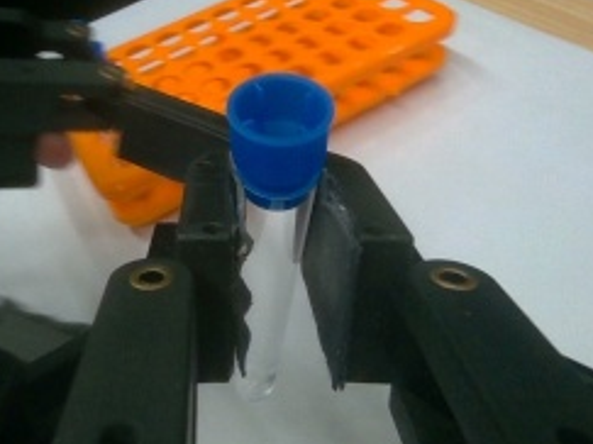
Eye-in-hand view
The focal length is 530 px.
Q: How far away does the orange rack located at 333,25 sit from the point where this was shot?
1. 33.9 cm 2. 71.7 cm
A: 1
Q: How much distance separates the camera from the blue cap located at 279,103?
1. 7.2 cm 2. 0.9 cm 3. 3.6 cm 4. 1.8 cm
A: 1
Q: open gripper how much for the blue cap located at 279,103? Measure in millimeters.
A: 13 mm
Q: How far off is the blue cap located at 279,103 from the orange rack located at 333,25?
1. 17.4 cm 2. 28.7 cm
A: 2
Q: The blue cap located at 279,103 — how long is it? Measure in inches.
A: 0.7 in
